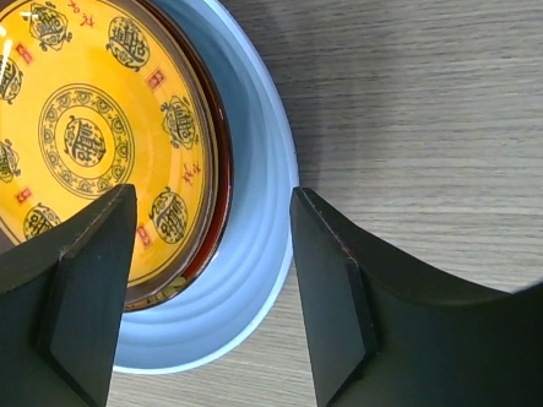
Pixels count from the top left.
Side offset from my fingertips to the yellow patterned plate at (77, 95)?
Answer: 6.1 cm left
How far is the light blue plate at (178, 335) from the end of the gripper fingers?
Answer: Approximately 10.8 cm
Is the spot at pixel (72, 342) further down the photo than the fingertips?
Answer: Yes
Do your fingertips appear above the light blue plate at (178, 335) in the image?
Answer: Yes
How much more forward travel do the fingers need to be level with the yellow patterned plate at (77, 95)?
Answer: Approximately 7.1 cm
